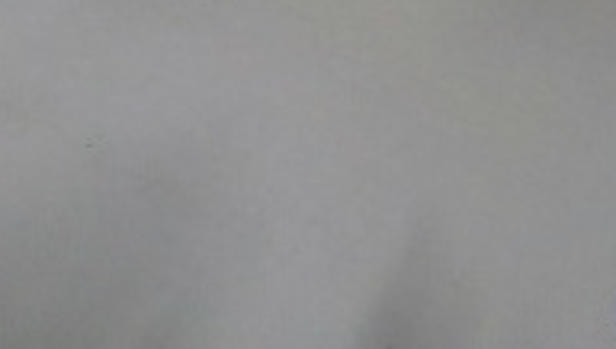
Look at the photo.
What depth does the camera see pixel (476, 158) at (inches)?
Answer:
7.3
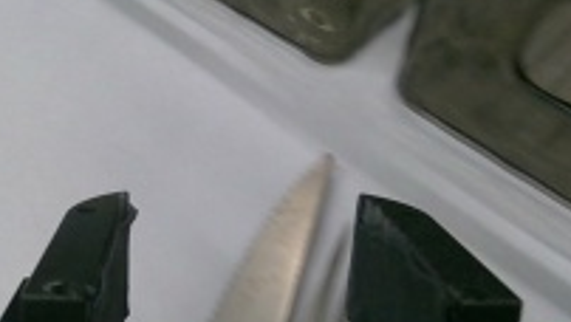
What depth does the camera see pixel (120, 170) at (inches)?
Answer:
7.8
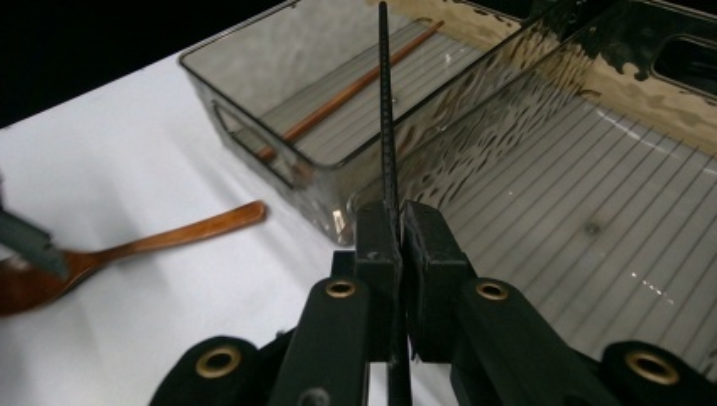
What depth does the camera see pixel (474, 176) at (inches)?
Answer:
9.9
